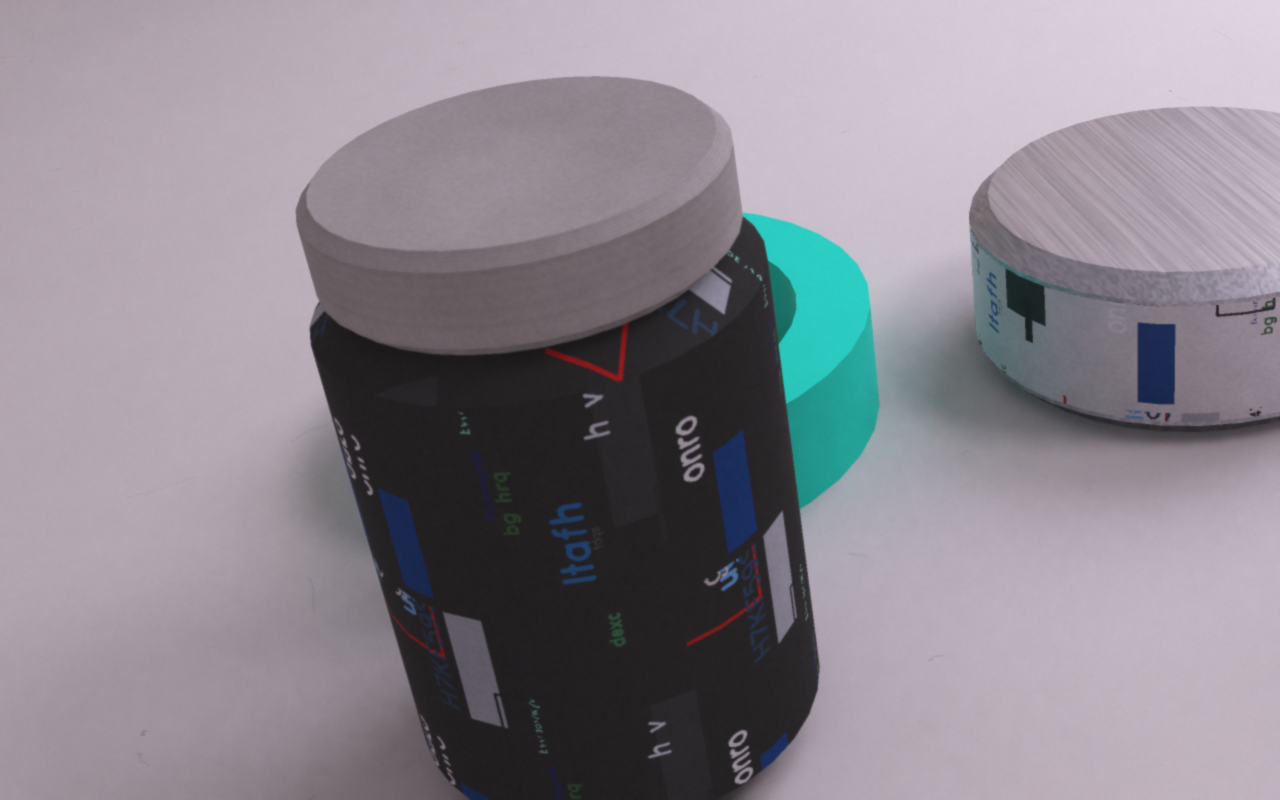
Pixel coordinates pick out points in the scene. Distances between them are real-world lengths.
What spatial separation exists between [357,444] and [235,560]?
11.9cm

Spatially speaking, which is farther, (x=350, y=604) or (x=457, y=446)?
(x=350, y=604)

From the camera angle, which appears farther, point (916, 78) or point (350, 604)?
point (916, 78)

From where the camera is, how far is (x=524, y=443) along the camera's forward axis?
0.713ft

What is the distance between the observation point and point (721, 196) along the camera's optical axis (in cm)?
22.3

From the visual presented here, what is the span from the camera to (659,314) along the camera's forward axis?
0.220 metres

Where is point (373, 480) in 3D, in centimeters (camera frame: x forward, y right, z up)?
(23.4, -3.7, -1.1)

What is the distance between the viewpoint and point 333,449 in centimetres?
37.1

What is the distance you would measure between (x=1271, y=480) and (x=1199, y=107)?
0.099 meters

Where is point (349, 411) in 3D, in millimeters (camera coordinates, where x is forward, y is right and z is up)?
(229, -39, -2)

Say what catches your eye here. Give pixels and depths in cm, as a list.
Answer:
- jar [568,437]: 21.7 cm

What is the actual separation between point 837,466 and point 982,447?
0.029 m

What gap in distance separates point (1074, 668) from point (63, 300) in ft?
0.990

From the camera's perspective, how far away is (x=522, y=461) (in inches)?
8.62

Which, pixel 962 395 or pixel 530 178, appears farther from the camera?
pixel 962 395

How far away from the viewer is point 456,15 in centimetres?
62.4

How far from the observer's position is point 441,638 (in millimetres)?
243

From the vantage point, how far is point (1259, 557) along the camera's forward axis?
292 mm
